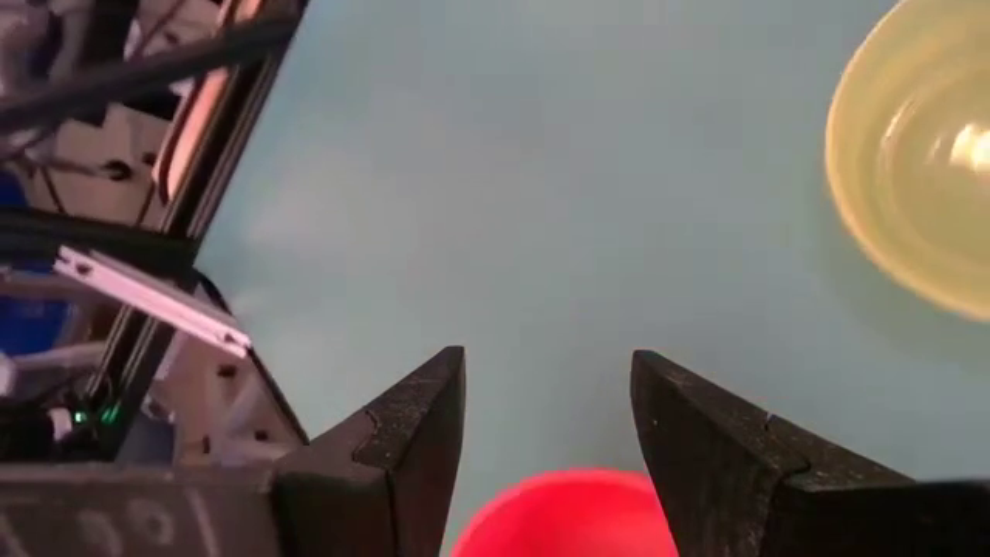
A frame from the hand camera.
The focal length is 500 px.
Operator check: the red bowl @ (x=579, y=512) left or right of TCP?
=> Right
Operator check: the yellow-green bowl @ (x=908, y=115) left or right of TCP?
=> Right
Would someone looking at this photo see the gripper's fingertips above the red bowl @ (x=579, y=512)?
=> Yes
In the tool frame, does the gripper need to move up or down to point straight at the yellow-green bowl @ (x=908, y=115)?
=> Up
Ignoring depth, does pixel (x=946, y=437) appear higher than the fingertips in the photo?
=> No
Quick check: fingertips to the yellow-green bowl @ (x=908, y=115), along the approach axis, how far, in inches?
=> About 3.7 inches
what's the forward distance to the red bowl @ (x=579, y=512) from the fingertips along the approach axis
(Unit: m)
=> About 0.070 meters
